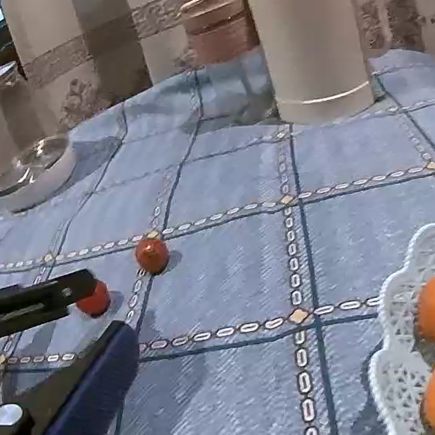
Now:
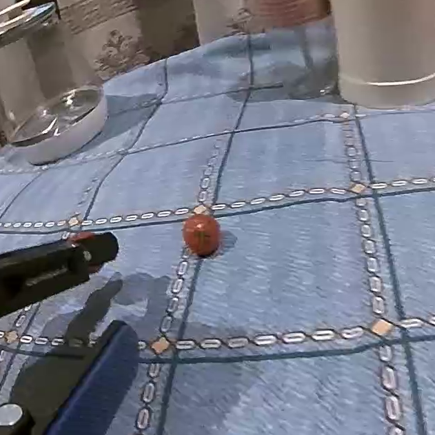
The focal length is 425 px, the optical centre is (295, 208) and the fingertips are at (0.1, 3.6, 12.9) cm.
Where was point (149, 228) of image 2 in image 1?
[111, 256]
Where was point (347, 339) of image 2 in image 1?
[269, 329]
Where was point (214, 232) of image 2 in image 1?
[163, 252]
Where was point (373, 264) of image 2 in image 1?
[294, 263]
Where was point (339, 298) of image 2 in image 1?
[265, 295]
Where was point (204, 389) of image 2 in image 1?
[153, 382]
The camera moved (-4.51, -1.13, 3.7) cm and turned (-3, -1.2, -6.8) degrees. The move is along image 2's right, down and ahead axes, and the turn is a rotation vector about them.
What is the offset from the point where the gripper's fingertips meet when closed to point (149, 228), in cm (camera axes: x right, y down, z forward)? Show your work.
In image 1: (111, 256)
Lens distortion: too large to triangulate
Estimated depth: about 32.6 cm
Right of the camera: about -11.7 cm
Down from the camera: about 1.6 cm
From the fingertips = (right, down, depth) - fingertips = (-11.7, 1.6, 32.6) - (0.1, 3.6, 12.9) = (-11.8, -2.0, 19.7) cm
Between the fingers? no
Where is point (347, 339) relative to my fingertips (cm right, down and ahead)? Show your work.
In image 1: (269, 329)
Lens distortion: small
With the camera's turn undone = (269, 329) rotated by (3, 1.2, 6.8) degrees = (266, 302)
Parallax in x = 266 - 347 = -81 px
Pixels from centre = 266 - 295 = -29 px
Depth = (focal length * move right - pixels from centre * move ahead) / parallax = (425 * (-4.51) - (-29) * 3.7) / (-81) = (-1916.75 - (-107.3)) / (-81) = -1809.45 / (-81) = 22.3 cm
Right of the camera: about 2.8 cm
Down from the camera: about 7.2 cm
From the fingertips = (right, down, depth) - fingertips = (2.8, 7.2, 22.3) - (0.1, 3.6, 12.9) = (2.7, 3.6, 9.4) cm
Between the fingers? no
